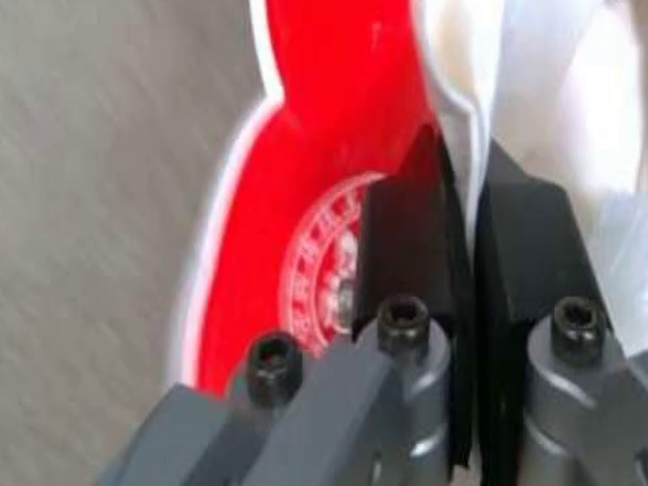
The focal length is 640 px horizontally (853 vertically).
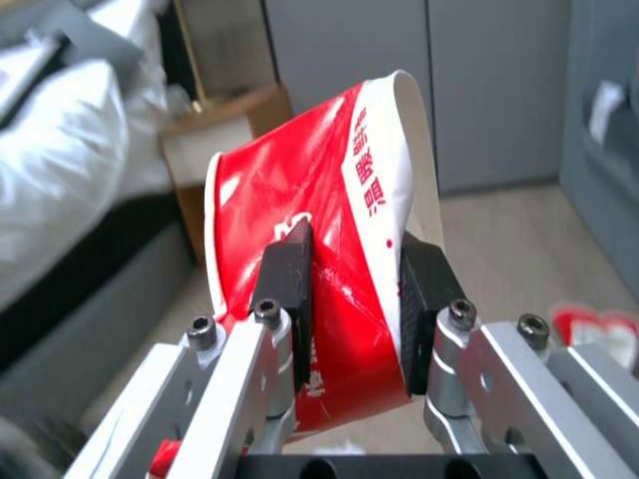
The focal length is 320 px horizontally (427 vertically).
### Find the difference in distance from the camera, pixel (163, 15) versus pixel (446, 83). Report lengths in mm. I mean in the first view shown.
121 mm

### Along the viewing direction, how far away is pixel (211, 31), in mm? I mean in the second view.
1364 mm

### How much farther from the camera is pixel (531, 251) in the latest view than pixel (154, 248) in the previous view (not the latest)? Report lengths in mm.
747 mm

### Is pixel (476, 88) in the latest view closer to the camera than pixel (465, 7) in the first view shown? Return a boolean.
False

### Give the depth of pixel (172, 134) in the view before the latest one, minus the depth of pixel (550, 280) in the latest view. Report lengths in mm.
-625 mm

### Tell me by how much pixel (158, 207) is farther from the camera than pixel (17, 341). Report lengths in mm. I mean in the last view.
438 mm

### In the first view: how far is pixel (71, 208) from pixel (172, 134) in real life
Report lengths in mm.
38 mm

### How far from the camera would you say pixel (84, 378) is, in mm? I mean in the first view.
210 mm

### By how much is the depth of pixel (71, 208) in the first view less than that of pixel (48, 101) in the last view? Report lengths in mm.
632 mm

